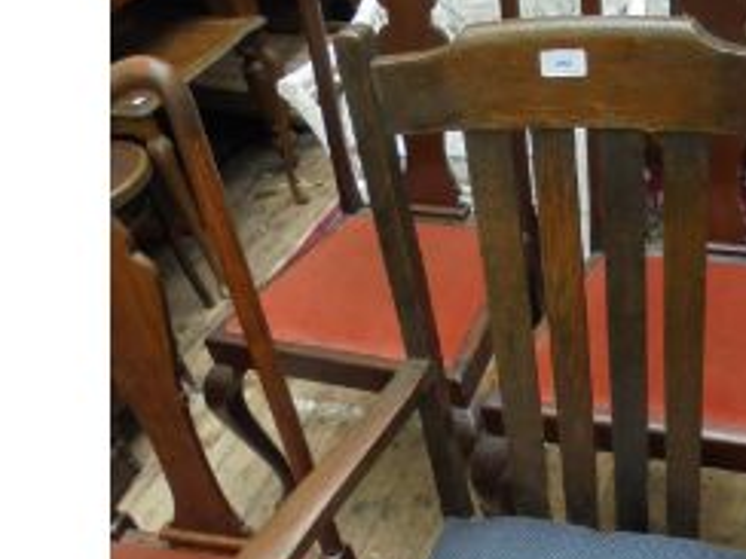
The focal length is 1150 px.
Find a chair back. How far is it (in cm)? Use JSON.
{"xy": [622, 120], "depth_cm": 120.4}
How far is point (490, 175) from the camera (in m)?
1.281
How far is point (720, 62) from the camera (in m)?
1.145
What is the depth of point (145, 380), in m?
1.384
